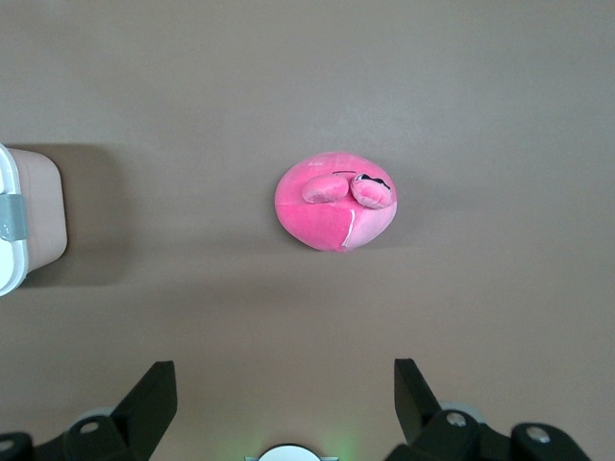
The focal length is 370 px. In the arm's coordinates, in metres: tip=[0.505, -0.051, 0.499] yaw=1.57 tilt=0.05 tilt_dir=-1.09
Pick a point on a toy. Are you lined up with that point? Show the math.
Toy: at (336, 206)
Spot straight below the gripper: (312, 235)
Offset right in the picture: about 0.034 m
Offset up in the picture: about 0.045 m
Picture right, in the arm's axes = (cos(yaw), sin(yaw)) = (cos(1.57), sin(1.57)) = (0.001, 1.000)
Picture up, in the arm's axes = (-sin(yaw), cos(yaw)) = (-1.000, 0.001)
Move = offset right * picture right + offset up * picture up = 0.034 * (0.001, 1.000) + 0.045 * (-1.000, 0.001) = (-0.045, 0.034) m
New position = tip + move = (0.505, -0.051) + (-0.045, 0.034) = (0.460, -0.017) m
Length of the move = sqrt((-0.045)^2 + 0.034^2) = 0.056 m
Lined up (within 0.02 m)? 0.056 >= 0.02, so no
